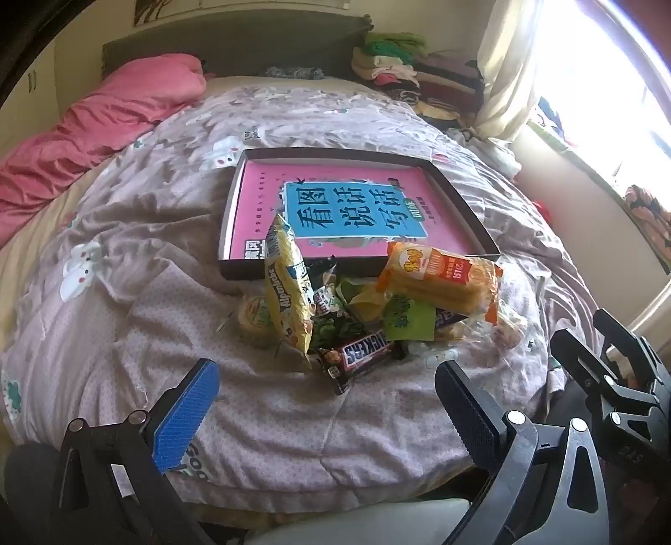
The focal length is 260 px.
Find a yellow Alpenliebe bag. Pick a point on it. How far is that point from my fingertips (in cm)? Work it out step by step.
Where the fingertips would meet: pixel (330, 354), depth ≈ 13.1 cm
Yellow Alpenliebe bag: pixel (289, 289), depth ≈ 17.3 cm
Forward = object depth − fingertip depth = 17.3 − 13.1 = 4.2 cm
Right of the fingertips ≈ -2.7 cm
Down from the fingertips ≈ -3.3 cm
Total distance = √(forward² + right² + down²) = √(4.2² + (-2.7)² + (-3.3)²) = 6.0 cm
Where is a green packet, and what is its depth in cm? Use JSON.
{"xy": [411, 321], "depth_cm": 19.4}
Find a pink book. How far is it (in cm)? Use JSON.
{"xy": [352, 206], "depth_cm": 31.2}
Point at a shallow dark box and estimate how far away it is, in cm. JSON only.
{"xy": [464, 202], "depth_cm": 31.5}
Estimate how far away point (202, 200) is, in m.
0.268
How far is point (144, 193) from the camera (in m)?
0.246
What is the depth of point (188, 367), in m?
0.159
